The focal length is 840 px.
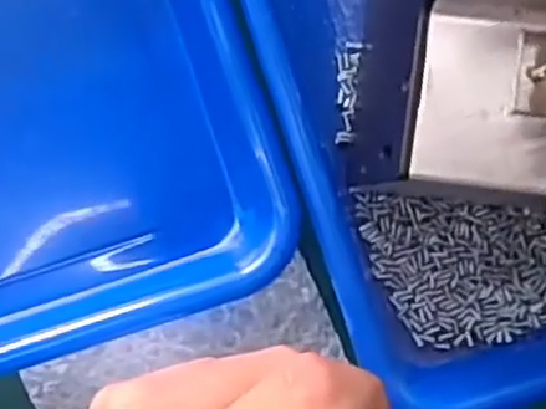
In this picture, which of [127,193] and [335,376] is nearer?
[335,376]

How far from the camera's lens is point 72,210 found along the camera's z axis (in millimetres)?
339

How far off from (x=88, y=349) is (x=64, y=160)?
0.079m

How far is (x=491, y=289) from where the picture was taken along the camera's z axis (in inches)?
14.00

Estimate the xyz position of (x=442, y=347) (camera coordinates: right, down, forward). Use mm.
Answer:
(66, 57, 354)

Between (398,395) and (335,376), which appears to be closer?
(335,376)

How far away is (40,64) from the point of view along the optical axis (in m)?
0.333

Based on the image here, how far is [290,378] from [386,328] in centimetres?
13.4

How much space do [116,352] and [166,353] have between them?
20 mm

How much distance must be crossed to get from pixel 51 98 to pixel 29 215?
0.162 feet

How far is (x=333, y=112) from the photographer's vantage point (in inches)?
13.66

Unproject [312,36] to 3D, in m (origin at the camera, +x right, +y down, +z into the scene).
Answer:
(0.015, -0.067, 0.347)

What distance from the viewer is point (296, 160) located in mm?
323

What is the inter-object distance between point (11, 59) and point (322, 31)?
12.6cm

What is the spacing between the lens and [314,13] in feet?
1.138

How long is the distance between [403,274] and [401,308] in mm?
14

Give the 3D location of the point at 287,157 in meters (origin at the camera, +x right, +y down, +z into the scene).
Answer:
(0.005, -0.018, 0.323)

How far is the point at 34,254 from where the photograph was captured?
0.335 meters

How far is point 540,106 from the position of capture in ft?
0.902

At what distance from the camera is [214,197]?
0.340m
